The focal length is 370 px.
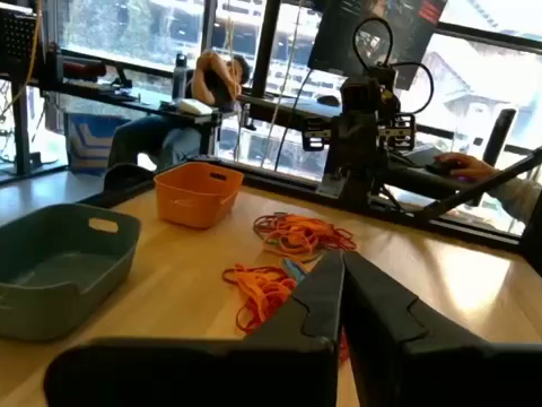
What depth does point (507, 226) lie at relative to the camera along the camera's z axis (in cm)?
75.8

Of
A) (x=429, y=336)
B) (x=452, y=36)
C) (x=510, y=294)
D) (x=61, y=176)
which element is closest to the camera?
(x=429, y=336)

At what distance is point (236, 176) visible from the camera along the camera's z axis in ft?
2.159

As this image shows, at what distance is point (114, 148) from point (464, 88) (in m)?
2.245

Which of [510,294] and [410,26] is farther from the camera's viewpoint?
[410,26]

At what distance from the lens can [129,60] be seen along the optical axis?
335.4 cm

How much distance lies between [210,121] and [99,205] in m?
1.559

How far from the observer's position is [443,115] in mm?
2233

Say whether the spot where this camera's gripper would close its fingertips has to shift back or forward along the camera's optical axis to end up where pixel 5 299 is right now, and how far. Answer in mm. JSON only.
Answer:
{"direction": "forward", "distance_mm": 178}

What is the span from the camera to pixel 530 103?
6.935 feet

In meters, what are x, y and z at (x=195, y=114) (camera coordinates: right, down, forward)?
(-0.385, -0.460, 1.937)

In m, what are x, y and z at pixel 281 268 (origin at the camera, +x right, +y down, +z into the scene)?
(0.014, 0.082, 0.461)

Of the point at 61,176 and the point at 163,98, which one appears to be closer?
the point at 163,98

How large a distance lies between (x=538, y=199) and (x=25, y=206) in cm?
254.5

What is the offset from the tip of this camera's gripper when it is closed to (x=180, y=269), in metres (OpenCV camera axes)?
(-0.125, 0.058, 0.331)

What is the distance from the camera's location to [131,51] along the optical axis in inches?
131.34

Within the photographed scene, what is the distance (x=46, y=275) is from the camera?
1.262 feet

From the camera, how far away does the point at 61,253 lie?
417mm

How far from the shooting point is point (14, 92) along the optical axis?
2277mm

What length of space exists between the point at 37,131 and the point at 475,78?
326.9 centimetres

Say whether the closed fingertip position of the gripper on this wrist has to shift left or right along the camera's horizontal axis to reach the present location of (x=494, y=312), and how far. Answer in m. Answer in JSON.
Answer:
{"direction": "right", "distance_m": 0.275}

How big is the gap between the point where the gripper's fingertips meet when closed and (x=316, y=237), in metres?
0.447

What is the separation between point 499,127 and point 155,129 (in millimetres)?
2183

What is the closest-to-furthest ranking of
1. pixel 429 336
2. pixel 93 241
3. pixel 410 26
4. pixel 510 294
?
1. pixel 429 336
2. pixel 93 241
3. pixel 510 294
4. pixel 410 26

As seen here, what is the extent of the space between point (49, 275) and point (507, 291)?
0.600m

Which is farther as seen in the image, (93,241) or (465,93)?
(465,93)

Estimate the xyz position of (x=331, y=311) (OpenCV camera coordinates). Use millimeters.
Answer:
(11, 20, 68)
